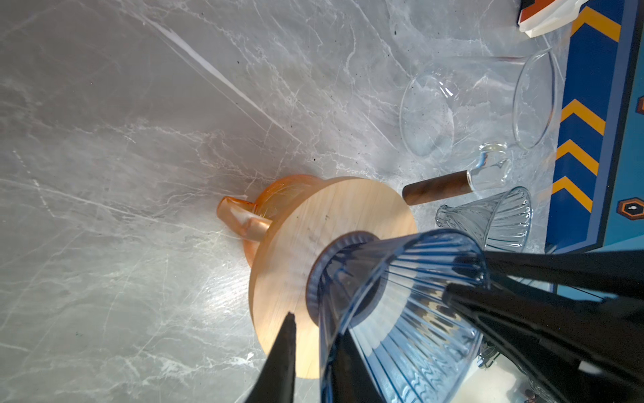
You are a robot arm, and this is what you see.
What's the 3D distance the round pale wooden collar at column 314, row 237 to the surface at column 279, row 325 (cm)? 4.8 cm
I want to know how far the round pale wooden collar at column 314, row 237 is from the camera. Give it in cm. 12.1 cm
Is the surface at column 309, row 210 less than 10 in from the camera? Yep
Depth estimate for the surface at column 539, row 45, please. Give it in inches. 15.3 in
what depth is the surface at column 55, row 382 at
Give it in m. 0.160 m
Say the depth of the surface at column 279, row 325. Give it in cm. 12.1 cm
